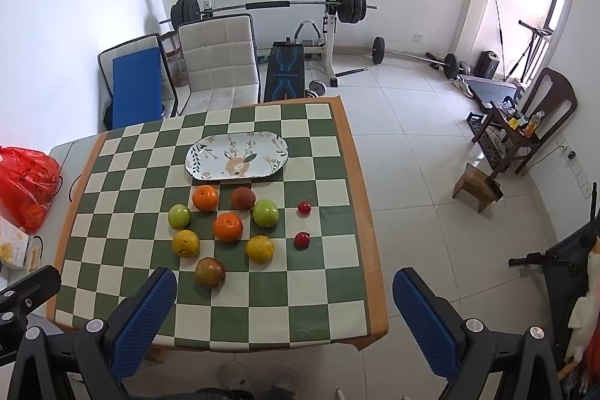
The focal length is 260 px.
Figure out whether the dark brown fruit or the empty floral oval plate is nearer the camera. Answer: the dark brown fruit
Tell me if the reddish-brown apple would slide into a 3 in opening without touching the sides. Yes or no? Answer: yes
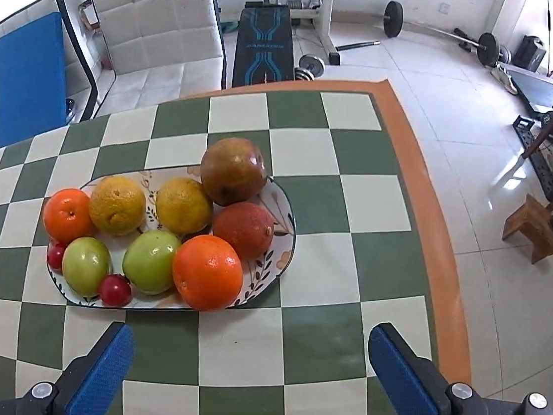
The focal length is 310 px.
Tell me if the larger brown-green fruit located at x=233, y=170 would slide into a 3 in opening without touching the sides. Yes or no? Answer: yes
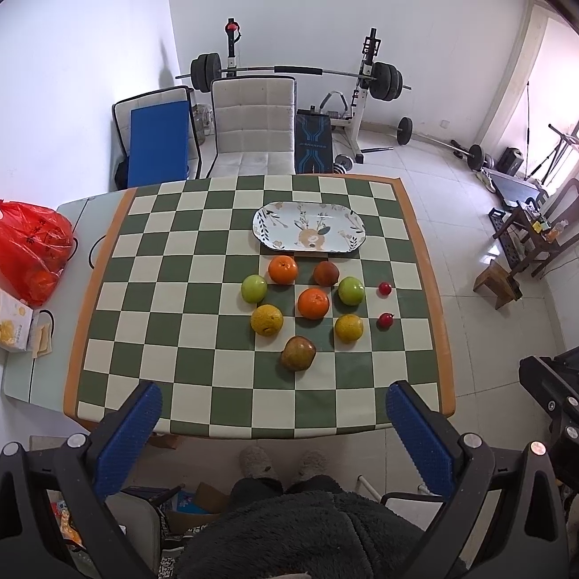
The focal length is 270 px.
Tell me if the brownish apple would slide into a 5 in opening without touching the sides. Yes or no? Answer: yes
